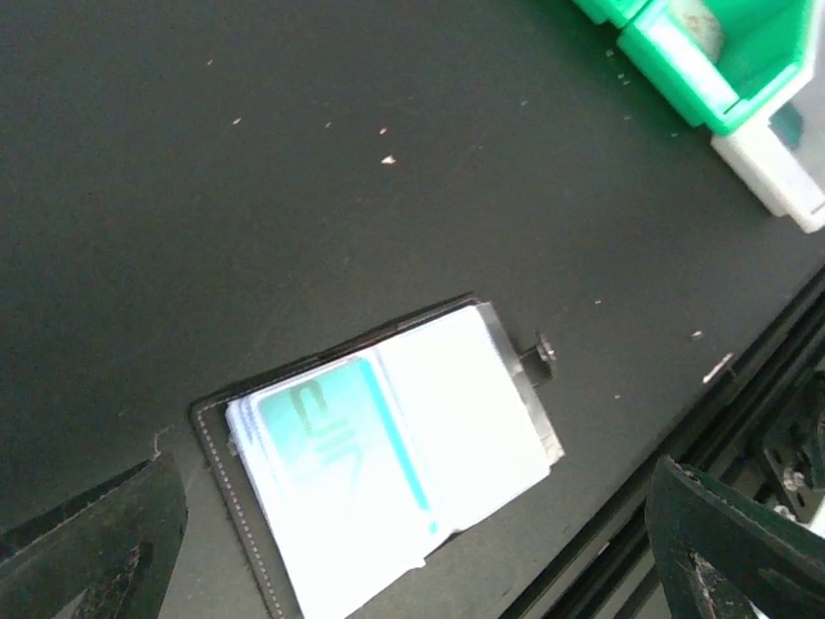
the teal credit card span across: 5.9 centimetres
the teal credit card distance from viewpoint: 21.2 centimetres
